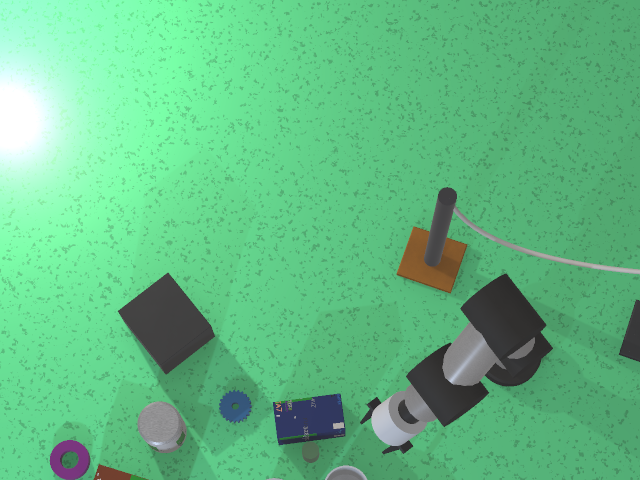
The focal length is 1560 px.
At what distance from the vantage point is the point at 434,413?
229.5 centimetres

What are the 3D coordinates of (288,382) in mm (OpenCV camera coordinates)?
(-56, 251, 2746)

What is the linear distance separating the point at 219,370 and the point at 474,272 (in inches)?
19.25

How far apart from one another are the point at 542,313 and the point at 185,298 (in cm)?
63.6

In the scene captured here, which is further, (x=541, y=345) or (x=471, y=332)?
(x=541, y=345)

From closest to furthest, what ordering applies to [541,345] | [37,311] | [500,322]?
[500,322]
[541,345]
[37,311]

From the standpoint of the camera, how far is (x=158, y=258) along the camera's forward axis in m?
2.808

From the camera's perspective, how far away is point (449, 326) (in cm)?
277.1

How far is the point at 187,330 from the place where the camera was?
2680 millimetres

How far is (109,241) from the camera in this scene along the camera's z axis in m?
2.817

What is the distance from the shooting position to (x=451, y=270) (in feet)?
9.129

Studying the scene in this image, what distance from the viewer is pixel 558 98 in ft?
9.461

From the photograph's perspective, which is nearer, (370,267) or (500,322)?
(500,322)

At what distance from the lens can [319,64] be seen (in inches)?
114.38

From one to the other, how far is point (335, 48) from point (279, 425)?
0.731 metres

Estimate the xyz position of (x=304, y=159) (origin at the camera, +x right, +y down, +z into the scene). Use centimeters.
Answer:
(-2.8, -14.8, 285.6)

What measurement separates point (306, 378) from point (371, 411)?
32.4 centimetres
